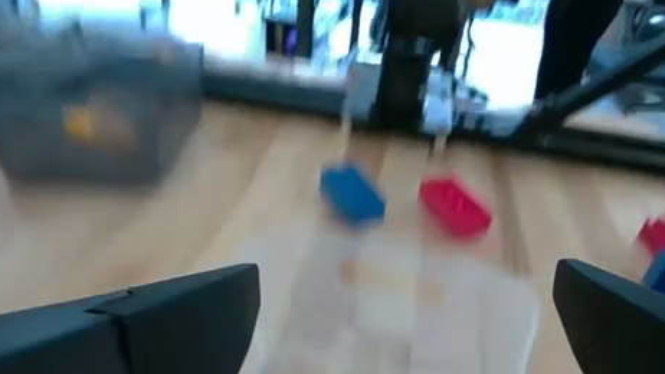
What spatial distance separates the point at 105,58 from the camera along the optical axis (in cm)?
52.8

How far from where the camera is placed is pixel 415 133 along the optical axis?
53.0cm

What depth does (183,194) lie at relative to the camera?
0.406 meters

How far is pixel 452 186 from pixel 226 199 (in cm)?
19.8

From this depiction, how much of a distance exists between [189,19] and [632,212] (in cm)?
369.9

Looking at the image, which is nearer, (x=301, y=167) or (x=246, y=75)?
(x=301, y=167)

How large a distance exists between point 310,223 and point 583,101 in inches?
13.02

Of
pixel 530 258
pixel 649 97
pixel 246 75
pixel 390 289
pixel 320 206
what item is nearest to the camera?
pixel 390 289

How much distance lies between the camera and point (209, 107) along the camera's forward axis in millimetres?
568

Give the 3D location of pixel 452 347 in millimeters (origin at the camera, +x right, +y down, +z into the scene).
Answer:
(76, 101, 285)

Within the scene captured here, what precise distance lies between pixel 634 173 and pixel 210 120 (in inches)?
19.10

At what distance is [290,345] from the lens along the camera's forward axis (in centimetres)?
27.9

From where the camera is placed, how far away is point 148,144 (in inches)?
15.17

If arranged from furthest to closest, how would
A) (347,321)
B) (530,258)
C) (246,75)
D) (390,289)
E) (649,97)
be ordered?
1. (649,97)
2. (246,75)
3. (530,258)
4. (390,289)
5. (347,321)

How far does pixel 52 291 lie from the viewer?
0.304 meters

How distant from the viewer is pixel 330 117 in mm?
552

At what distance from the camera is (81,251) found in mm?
337

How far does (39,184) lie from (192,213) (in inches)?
5.04

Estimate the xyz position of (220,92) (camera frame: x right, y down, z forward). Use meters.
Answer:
(-0.133, -0.113, 0.573)

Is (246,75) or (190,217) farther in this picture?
(246,75)

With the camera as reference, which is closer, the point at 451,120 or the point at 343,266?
the point at 343,266

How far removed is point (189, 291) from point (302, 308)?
0.759ft

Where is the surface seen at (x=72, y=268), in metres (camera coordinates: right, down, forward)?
(-0.174, 0.055, 0.323)
